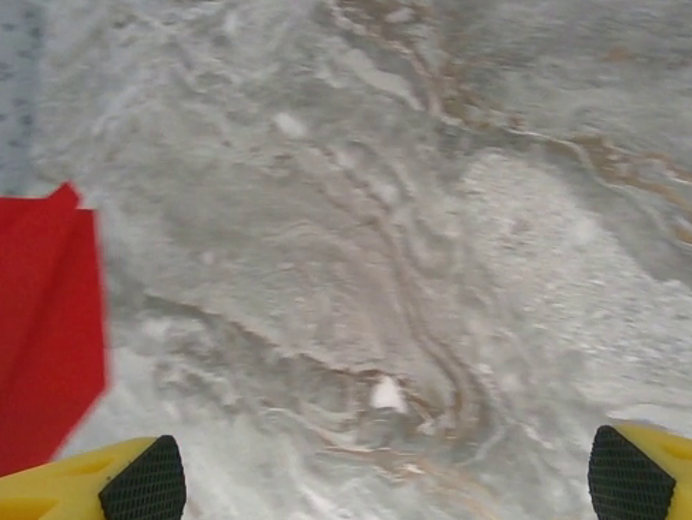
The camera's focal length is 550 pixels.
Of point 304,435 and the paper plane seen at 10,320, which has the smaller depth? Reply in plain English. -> Checking point 304,435 against the paper plane seen at 10,320, the one with less depth is the paper plane seen at 10,320.
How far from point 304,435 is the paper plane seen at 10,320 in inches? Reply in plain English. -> The distance separating the paper plane seen at 10,320 and point 304,435 is roughly 6.4 inches.
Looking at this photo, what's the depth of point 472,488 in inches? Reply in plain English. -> From the look of it, point 472,488 is 9.8 inches from the camera.
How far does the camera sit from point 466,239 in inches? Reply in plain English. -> Looking through the camera, point 466,239 is about 10.3 inches away.
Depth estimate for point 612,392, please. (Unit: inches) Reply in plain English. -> From the lens, point 612,392 is about 8.3 inches away.
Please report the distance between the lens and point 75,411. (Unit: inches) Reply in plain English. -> Point 75,411 sits 11.3 inches from the camera.
